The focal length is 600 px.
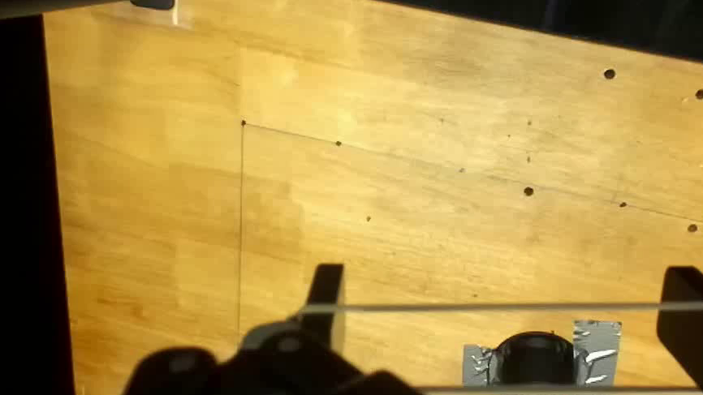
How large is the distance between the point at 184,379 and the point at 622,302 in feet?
1.944

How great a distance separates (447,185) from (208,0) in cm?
29.7

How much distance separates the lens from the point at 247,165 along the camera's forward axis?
65.4 centimetres

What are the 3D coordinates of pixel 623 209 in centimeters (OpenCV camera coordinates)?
(26.5, 1.2, 56.3)

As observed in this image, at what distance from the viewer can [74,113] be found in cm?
68.8

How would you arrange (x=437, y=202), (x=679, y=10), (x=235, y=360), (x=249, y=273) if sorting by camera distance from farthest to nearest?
1. (x=679, y=10)
2. (x=249, y=273)
3. (x=437, y=202)
4. (x=235, y=360)

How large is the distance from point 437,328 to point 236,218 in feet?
0.855

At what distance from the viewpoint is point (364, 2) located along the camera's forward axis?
0.554 metres

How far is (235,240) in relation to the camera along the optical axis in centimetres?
69.8

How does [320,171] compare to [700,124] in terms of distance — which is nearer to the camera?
[700,124]

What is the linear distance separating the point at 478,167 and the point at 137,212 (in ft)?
1.325

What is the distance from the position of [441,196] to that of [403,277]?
109 millimetres

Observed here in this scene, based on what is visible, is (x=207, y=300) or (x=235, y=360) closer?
(x=235, y=360)

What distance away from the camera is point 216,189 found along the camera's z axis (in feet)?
2.221

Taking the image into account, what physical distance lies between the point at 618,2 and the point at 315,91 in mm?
968

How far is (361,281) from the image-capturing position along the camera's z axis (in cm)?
67.3

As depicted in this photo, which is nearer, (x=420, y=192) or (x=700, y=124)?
(x=700, y=124)

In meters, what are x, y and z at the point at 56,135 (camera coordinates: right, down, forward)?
(-0.336, -0.070, 0.708)

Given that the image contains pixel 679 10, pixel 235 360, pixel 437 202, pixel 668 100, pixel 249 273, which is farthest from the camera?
pixel 679 10

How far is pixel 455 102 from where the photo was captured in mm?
566

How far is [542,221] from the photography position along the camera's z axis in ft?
1.934

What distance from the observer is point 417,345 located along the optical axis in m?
0.686

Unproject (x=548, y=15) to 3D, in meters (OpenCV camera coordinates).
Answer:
(0.443, -0.409, 1.316)
